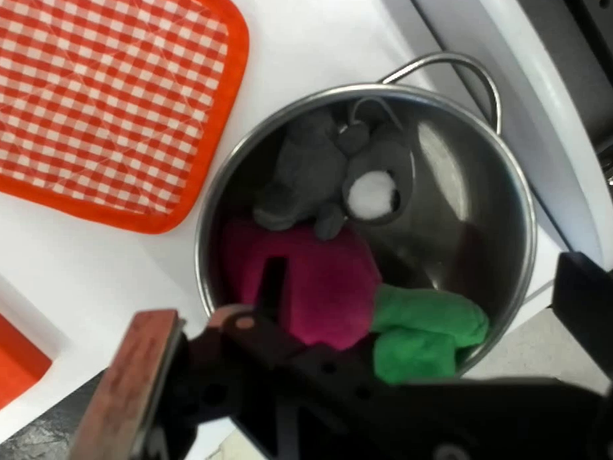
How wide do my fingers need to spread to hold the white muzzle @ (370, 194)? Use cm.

About 2.0cm

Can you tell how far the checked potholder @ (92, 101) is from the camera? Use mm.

About 205mm

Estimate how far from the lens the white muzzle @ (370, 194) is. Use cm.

About 20.0cm

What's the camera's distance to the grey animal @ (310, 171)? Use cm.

About 19.1cm

